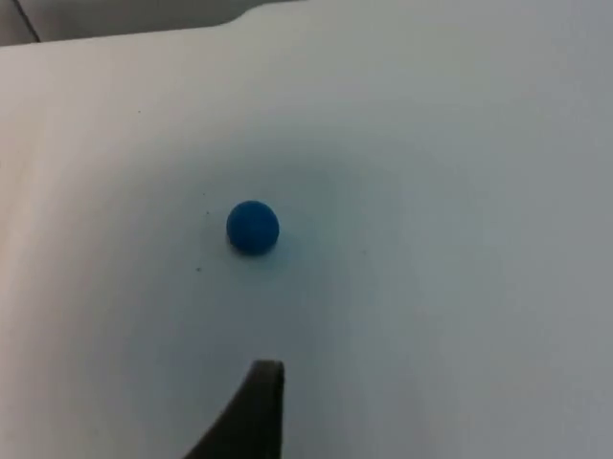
What is the distance between the camera and the ball?
~0.453 m
Not the length, the width: how wide is the ball?
~0.042 m
